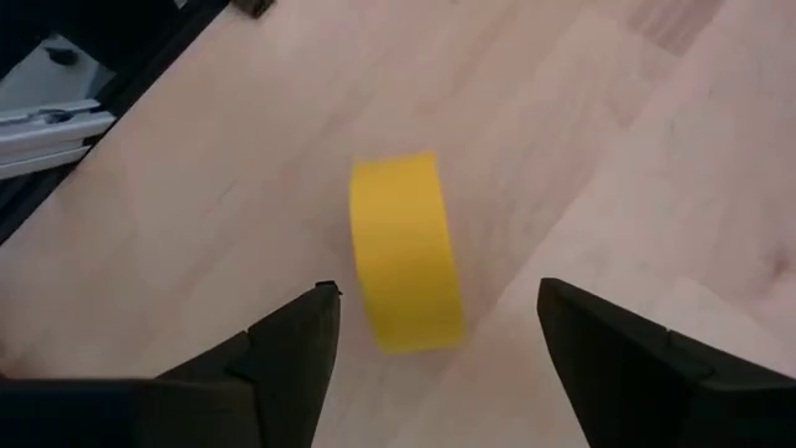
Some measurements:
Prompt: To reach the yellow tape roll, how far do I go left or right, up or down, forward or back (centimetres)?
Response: To land the fingertips on the yellow tape roll, translate the gripper 0.9 cm to the left, 1.5 cm up and 0.3 cm back.

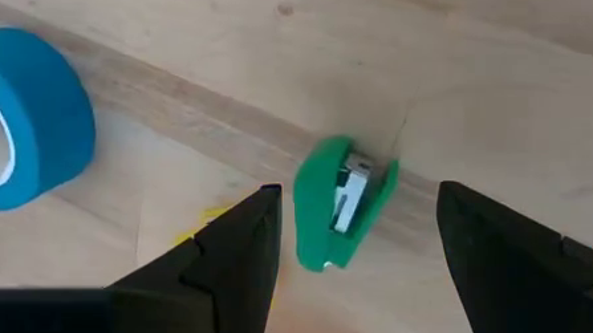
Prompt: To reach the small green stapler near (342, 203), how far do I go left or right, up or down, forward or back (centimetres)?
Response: To land the fingertips on the small green stapler near (342, 203), translate the gripper 0.4 cm to the left, 0.6 cm down and 0.8 cm forward.

